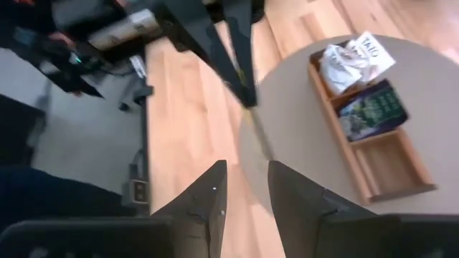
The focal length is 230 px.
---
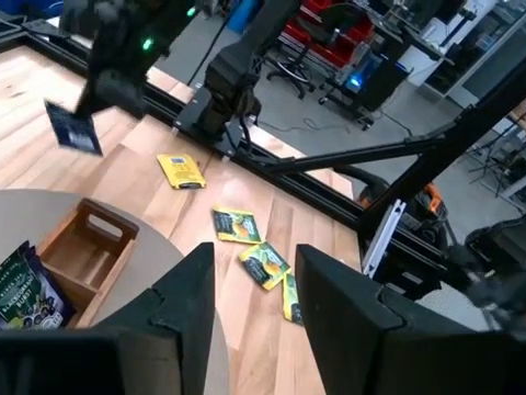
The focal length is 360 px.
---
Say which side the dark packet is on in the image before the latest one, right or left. Right.
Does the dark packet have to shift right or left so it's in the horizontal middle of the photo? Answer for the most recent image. Right.
